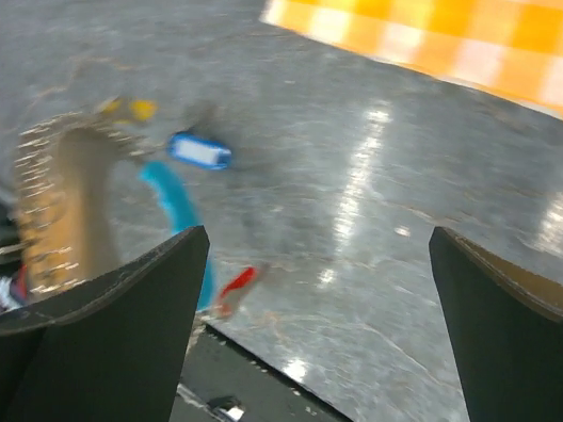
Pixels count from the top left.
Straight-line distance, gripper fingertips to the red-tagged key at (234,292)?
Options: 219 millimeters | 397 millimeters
219 millimeters

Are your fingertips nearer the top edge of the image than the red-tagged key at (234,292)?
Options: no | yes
yes

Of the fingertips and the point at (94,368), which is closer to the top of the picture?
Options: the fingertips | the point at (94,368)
the fingertips

